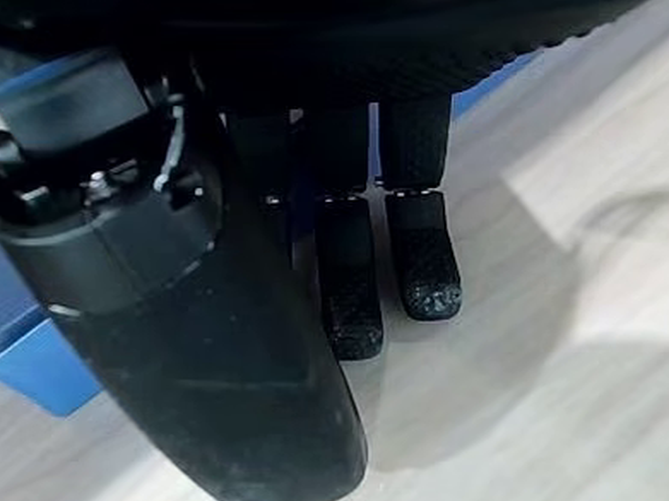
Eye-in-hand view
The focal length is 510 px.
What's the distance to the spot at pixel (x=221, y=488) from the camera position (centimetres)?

Approximately 7.9 cm

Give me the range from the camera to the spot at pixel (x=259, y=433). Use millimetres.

Approximately 73 mm

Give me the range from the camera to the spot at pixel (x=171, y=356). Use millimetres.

Approximately 60 mm

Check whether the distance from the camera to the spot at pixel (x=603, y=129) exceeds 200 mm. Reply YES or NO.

NO

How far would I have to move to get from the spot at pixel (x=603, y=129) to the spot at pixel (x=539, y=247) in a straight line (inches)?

Approximately 1.7 in

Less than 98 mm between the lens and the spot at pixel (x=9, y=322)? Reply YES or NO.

NO

